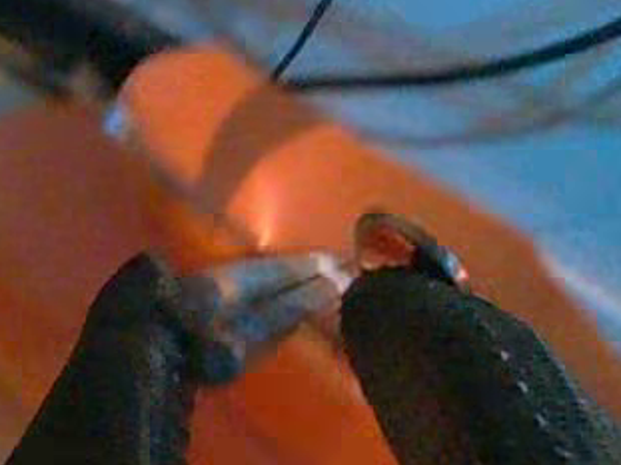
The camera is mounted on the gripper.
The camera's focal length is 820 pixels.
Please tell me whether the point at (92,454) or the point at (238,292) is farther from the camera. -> point at (238,292)
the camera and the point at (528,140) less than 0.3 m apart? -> no
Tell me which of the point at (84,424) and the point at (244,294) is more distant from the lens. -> point at (244,294)
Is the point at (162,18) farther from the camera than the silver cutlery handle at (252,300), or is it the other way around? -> point at (162,18)
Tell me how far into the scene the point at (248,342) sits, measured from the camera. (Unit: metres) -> 0.103
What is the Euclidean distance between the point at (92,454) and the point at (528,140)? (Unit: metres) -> 0.385
